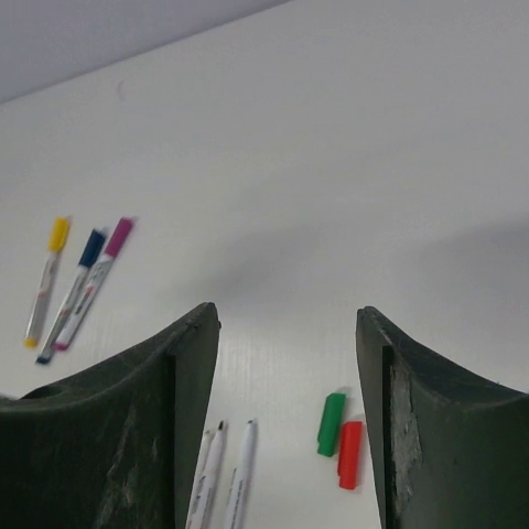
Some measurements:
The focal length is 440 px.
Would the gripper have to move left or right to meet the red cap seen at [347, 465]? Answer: Right, as far as I can tell.
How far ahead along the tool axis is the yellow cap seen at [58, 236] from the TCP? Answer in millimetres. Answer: 232 millimetres ahead.
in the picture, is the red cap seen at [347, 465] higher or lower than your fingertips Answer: In the picture, the red cap seen at [347, 465] appears lower than the fingertips.
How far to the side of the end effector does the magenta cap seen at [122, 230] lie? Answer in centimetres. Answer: Roughly 17.9 centimetres left.
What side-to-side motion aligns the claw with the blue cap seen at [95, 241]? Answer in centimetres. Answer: Estimate: 20.9 centimetres left.
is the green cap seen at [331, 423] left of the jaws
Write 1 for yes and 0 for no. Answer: 0
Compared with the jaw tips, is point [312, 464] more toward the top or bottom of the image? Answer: Point [312, 464] is closer to the bottom edge than the jaw tips.
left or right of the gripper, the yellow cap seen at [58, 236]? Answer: Easy: left.
